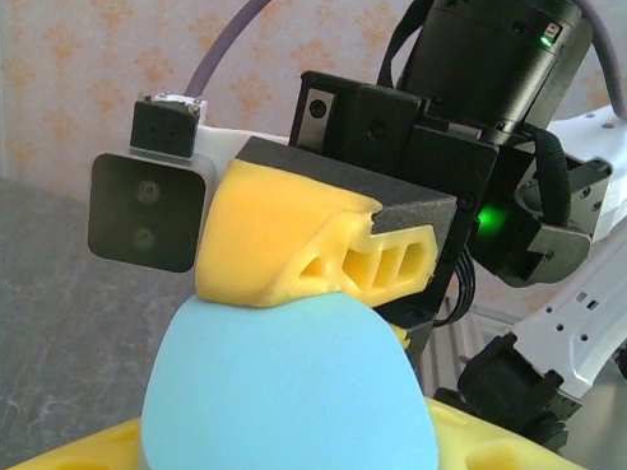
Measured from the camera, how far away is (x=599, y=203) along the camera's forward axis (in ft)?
0.87

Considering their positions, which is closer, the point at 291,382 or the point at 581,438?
the point at 291,382

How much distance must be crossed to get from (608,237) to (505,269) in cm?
22.8

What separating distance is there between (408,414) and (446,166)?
90 mm

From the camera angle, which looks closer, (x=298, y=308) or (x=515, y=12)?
(x=298, y=308)

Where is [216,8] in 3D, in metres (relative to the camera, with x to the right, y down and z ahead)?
(-0.128, -0.296, 0.648)

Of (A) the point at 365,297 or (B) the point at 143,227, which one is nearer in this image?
(A) the point at 365,297

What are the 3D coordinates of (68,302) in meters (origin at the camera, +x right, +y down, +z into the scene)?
(-0.281, 0.077, 0.550)

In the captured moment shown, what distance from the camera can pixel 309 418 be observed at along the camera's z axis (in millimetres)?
67

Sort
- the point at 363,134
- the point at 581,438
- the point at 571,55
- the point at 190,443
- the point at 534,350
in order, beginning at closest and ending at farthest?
the point at 190,443
the point at 363,134
the point at 571,55
the point at 534,350
the point at 581,438

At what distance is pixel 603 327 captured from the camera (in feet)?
1.30

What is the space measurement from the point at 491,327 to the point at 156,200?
0.66 metres

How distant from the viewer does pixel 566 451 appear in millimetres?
562

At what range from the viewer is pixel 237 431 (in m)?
0.06

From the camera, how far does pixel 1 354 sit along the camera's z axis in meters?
0.46

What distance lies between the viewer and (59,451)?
7.1cm

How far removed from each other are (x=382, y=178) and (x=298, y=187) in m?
0.03

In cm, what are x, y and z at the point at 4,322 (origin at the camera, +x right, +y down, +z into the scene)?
(-32.4, 9.2, 49.7)

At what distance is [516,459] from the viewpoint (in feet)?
0.23

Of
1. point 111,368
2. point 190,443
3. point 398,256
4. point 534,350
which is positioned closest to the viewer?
point 190,443

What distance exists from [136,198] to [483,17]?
14.4 centimetres

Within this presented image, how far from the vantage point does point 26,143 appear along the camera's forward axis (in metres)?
0.77

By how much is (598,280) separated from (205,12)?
21.59 inches
